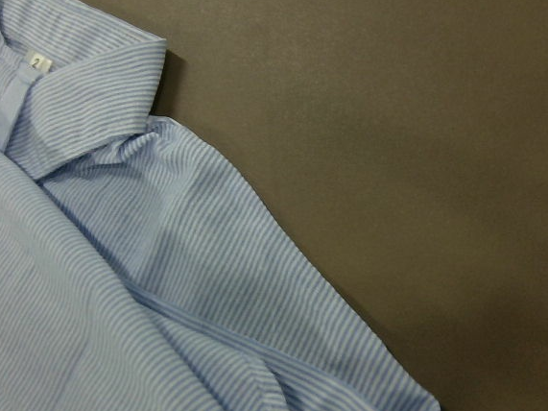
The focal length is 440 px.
1. Any idea how far the surface at (304, 134) is from the surface at (101, 204) in cm?
10.7 centimetres
2. Would you say the surface at (69, 218) is behind the surface at (339, 354), depth-wise, from the camera's view? Return a boolean.
True
3. What's nearer the camera in this picture, the surface at (104, 282) or the surface at (101, 204)?
The surface at (104, 282)
4. What depth does the camera see the surface at (164, 374) at in cm?
17.8 centimetres
5. What's the distance from my viewpoint to the surface at (304, 134) in cm?
19.0 centimetres
6. How far is the surface at (359, 102) from where the picture was taken in cm?
18.3 centimetres
7. Now find how far the surface at (104, 282) is from the surface at (359, 102). I need it in cm.
13.2 centimetres
8. How far apart, point to point, are the surface at (69, 218) and the surface at (164, 374) in cm?
9.7 centimetres
